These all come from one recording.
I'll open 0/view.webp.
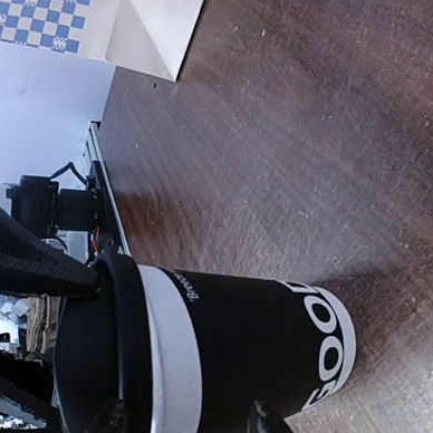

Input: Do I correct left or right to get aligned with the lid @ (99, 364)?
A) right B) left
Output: B
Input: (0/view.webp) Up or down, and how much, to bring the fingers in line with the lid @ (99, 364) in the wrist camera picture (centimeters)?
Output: up: 0.8 cm
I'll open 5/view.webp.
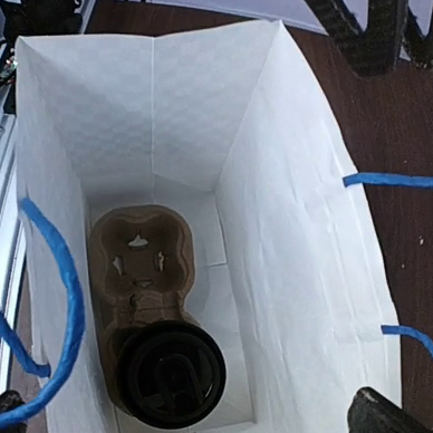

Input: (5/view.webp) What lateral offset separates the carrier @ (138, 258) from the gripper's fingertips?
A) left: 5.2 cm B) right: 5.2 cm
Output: A
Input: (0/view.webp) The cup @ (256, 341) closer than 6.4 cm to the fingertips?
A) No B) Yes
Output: B
